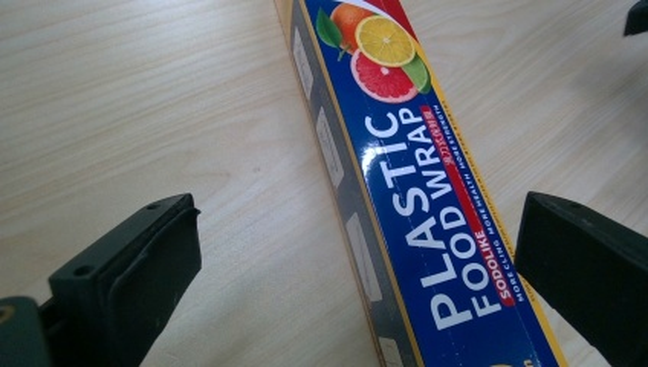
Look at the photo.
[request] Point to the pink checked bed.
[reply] I'd need a view that shows the pink checked bed, and this one doesn't.
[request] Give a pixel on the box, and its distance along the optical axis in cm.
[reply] [411, 199], 12.6 cm
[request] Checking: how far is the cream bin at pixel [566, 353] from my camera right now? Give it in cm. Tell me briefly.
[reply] I don't see a cream bin.
